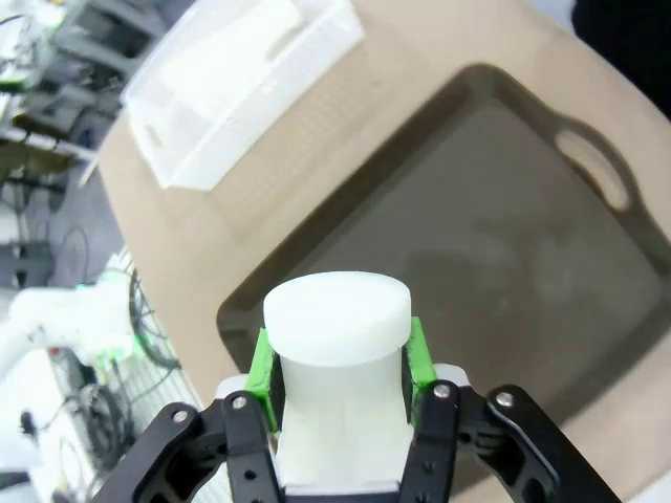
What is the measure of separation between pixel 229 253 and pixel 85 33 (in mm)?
2421

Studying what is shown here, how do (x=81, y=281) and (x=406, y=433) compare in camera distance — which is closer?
(x=406, y=433)

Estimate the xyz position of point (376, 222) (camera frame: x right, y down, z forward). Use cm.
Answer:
(3.8, -3.7, 35.6)

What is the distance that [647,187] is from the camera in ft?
0.83

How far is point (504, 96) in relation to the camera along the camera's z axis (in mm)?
301

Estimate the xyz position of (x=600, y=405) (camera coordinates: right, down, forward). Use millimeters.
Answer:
(229, 124, 258)

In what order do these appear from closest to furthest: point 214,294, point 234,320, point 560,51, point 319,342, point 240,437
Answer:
point 240,437, point 319,342, point 560,51, point 234,320, point 214,294

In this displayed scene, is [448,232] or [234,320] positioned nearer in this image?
[448,232]

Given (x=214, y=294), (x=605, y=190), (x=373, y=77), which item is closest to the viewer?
(x=605, y=190)

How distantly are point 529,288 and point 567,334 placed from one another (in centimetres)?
5.3

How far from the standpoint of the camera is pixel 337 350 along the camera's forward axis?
0.11 metres

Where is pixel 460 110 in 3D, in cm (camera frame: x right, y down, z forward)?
(11.6, -14.2, 32.4)

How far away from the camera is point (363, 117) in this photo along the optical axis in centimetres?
37.1

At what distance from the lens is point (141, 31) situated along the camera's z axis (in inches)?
68.16

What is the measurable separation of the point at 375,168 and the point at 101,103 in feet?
7.55

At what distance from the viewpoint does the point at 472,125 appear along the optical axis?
0.32m

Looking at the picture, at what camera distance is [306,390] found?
120 mm

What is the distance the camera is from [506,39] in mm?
311

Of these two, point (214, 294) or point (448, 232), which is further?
point (214, 294)

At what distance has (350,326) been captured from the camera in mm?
111

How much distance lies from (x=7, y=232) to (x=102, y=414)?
2.86 meters

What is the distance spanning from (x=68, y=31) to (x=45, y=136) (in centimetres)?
86.7

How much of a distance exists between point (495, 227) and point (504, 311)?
73mm
